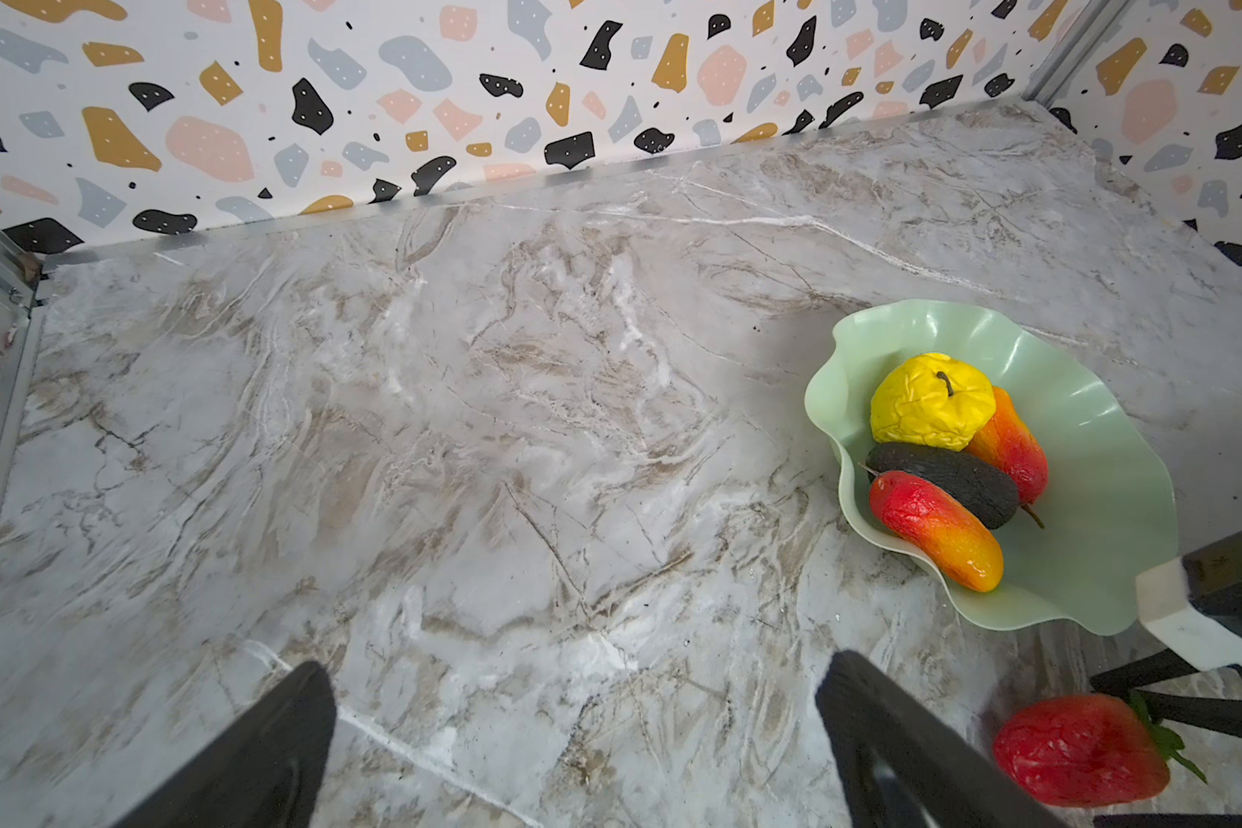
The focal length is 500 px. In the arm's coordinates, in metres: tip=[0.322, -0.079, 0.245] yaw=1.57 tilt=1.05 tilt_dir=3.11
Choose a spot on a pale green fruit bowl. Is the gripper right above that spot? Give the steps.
Pale green fruit bowl: at (1076, 561)
Going straight down, the gripper lands at: (554, 731)
Gap right in the image ≈ 0.331 m
Gap up in the image ≈ 0.081 m
Image right, in the arm's axes = (cos(yaw), sin(yaw)) = (cos(1.57), sin(1.57)) = (0.001, 1.000)
Image up, in the arm's axes = (-sin(yaw), cos(yaw)) = (-1.000, 0.001)
Move = gap right × image right + gap up × image up = 0.331 × (0.001, 1.000) + 0.081 × (-1.000, 0.001) = (-0.081, 0.331) m
Target = tip + move = (0.322, -0.079) + (-0.081, 0.331) = (0.241, 0.252) m
Length of the move = √((-0.081)² + 0.331²) = 0.341 m
Lined up (within 0.02 m)? 0.341 ≥ 0.02, so no
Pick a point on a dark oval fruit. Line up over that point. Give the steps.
Dark oval fruit: at (962, 474)
Going straight down, the gripper lands at: (554, 731)
Gap right in the image ≈ 0.265 m
Gap up in the image ≈ 0.129 m
Image right, in the arm's axes = (cos(yaw), sin(yaw)) = (cos(1.57), sin(1.57)) = (0.001, 1.000)
Image up, in the arm's axes = (-sin(yaw), cos(yaw)) = (-1.000, 0.001)
Move = gap right × image right + gap up × image up = 0.265 × (0.001, 1.000) + 0.129 × (-1.000, 0.001) = (-0.129, 0.265) m
Target = tip + move = (0.322, -0.079) + (-0.129, 0.265) = (0.193, 0.186) m
Length of the move = √((-0.129)² + 0.265²) = 0.295 m
Lined up to begin with (within 0.02 m)? 0.295 ≥ 0.02, so no
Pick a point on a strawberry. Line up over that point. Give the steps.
Strawberry: at (1087, 751)
Going straight down, the gripper lands at: (554, 731)
Gap right in the image ≈ 0.281 m
Gap up in the image ≈ -0.013 m
Image right, in the arm's axes = (cos(yaw), sin(yaw)) = (cos(1.57), sin(1.57)) = (0.001, 1.000)
Image up, in the arm's axes = (-sin(yaw), cos(yaw)) = (-1.000, 0.001)
Move = gap right × image right + gap up × image up = 0.281 × (0.001, 1.000) + (-0.013) × (-1.000, 0.001) = (0.013, 0.281) m
Target = tip + move = (0.322, -0.079) + (0.013, 0.281) = (0.335, 0.202) m
Length of the move = √(0.013² + 0.281²) = 0.281 m
Lined up to begin with (within 0.02 m)? 0.281 ≥ 0.02, so no
